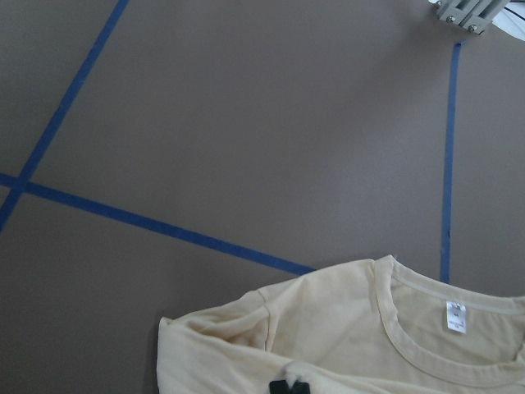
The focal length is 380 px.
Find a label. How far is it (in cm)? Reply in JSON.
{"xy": [456, 311], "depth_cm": 33.1}
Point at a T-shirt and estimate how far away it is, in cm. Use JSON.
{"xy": [363, 326], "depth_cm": 30.5}
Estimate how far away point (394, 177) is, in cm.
37.9
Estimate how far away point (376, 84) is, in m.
0.420
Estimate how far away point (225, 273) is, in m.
0.313
